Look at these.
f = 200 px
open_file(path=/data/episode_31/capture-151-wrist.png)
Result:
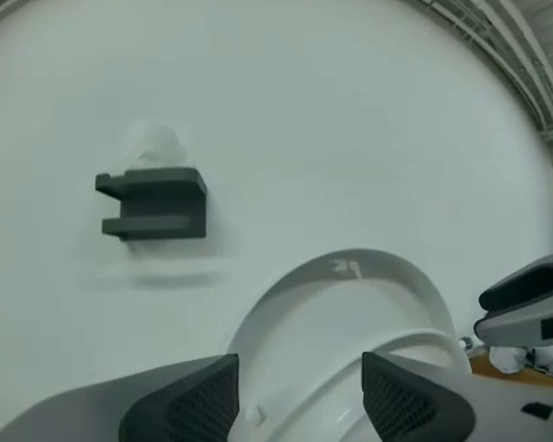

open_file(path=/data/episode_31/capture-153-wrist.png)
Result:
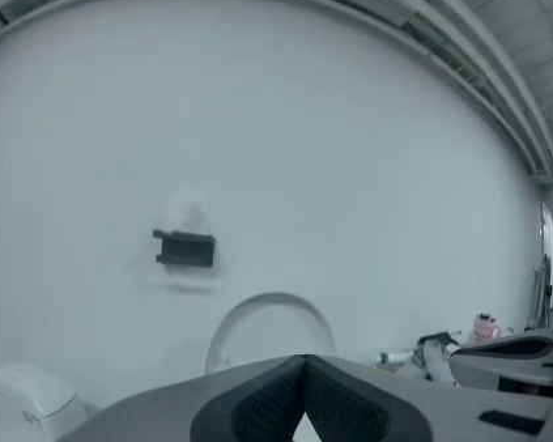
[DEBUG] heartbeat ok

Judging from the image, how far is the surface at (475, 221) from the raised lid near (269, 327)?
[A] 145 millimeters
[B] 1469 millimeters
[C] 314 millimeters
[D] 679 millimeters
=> [B]
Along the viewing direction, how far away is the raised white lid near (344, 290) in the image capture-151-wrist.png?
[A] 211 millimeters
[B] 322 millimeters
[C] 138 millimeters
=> [A]
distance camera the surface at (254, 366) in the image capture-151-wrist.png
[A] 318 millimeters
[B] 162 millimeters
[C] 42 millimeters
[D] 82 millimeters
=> [B]
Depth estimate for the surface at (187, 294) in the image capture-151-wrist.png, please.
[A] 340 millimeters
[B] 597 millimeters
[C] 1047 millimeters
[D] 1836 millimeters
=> [A]
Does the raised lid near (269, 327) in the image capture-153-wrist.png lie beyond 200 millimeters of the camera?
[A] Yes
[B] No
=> [A]
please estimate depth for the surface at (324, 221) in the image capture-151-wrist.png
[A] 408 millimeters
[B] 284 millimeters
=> [A]
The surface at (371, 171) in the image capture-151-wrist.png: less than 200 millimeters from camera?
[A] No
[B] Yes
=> [A]
